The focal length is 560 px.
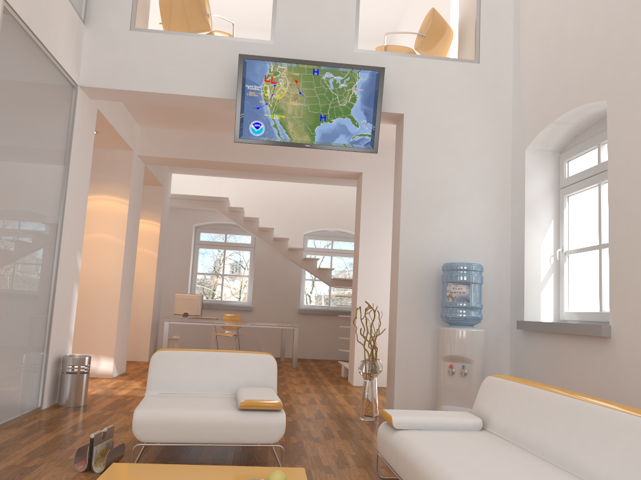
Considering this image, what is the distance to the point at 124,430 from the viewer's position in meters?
4.34

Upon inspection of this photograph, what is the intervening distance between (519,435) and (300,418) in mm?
2695

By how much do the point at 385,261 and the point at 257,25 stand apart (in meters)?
3.70

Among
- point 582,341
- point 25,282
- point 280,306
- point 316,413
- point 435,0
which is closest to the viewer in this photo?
point 582,341

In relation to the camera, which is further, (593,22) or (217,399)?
(593,22)

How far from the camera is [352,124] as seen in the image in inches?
214

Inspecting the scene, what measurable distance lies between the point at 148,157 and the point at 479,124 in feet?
14.9

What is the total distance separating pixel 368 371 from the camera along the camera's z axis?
17.2 feet

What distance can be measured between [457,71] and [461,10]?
0.68m

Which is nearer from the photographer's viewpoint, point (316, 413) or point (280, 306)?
point (316, 413)

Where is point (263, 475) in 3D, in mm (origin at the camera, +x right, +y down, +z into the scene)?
(-287, 1188, 2829)

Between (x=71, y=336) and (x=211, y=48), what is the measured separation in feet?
10.4

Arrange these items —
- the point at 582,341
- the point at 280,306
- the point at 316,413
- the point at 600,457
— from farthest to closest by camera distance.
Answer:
1. the point at 280,306
2. the point at 316,413
3. the point at 582,341
4. the point at 600,457

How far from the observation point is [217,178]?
38.7ft

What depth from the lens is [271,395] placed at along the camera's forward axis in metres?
3.66

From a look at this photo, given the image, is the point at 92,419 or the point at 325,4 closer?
the point at 92,419

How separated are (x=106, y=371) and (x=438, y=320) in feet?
14.3

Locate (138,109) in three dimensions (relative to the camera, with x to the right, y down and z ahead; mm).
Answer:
(-2290, -1648, 7084)

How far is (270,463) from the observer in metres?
3.62

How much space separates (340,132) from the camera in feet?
17.8

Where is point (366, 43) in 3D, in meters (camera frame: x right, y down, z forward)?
(0.47, -2.00, 5.70)

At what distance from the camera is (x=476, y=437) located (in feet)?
9.80

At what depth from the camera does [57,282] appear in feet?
16.8
